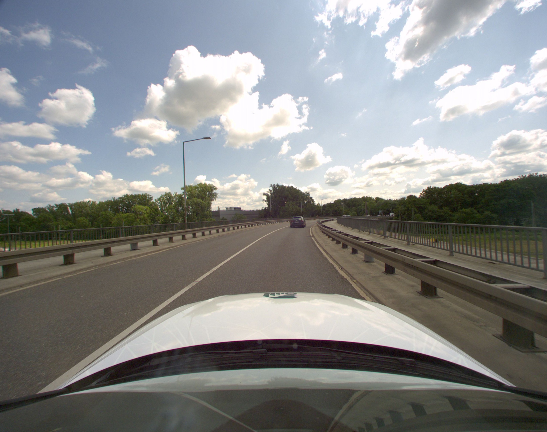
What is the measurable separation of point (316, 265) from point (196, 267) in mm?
3691

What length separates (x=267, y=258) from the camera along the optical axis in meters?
7.31

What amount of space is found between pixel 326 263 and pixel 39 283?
7.34 m

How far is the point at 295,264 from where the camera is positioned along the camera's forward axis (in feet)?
21.2

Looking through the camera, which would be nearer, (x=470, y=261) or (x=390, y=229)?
(x=470, y=261)

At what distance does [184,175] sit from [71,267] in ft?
46.3

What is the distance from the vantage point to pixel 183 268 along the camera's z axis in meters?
6.12

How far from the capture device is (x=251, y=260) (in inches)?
278

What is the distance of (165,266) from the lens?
6397mm

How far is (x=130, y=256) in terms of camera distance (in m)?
7.73

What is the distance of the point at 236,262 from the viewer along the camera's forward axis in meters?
6.79

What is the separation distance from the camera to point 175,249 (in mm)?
9721

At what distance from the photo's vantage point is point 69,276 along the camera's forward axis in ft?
17.6

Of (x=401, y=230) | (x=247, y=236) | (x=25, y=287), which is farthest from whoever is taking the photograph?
(x=247, y=236)

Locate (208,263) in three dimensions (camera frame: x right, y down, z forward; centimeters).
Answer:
(-221, 156, 658)

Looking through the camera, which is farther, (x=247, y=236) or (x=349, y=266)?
(x=247, y=236)

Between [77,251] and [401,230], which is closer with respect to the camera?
[77,251]

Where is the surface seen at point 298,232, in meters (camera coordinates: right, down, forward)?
(1.92, 1.61, 18.63)

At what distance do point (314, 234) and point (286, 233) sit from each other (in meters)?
2.78

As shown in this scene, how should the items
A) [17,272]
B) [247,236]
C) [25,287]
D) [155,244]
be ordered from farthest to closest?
1. [247,236]
2. [155,244]
3. [17,272]
4. [25,287]

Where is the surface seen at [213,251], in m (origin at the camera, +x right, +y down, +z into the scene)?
(-2.83, 1.62, 9.05)

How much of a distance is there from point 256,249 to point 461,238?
7290 millimetres

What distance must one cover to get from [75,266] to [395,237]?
12.3 meters
